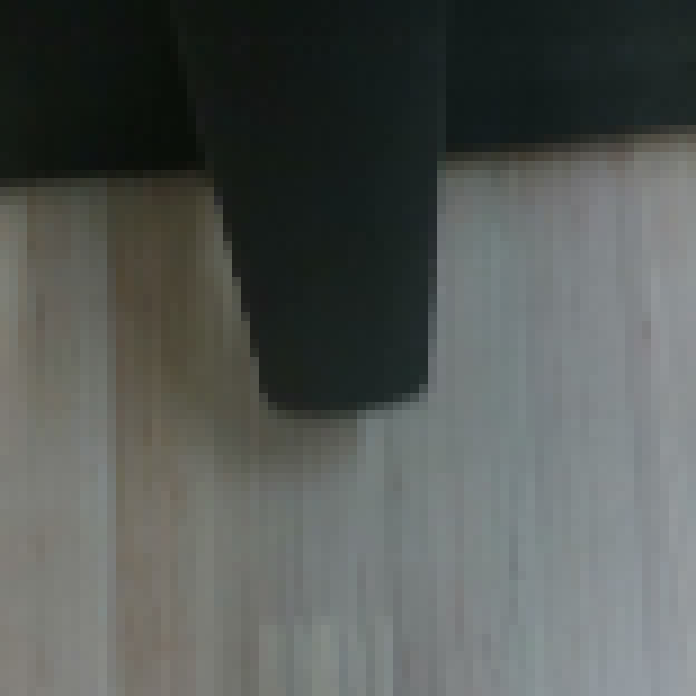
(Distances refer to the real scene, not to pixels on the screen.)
The distance from pixel (22, 316) to pixel (655, 379) is 149 millimeters.
The camera sees pixel (49, 209) at a depth of 270 millimeters.
Seen from the camera, pixel (156, 495) lies at a depth of 253 millimeters.
Pixel (40, 548) is at a depth of 251 millimeters.
The depth of pixel (22, 316) is 264 millimeters.
The range from the camera to pixel (93, 200) is 270 millimeters.
From pixel (49, 209) to pixel (156, 620) it is 80 millimeters.
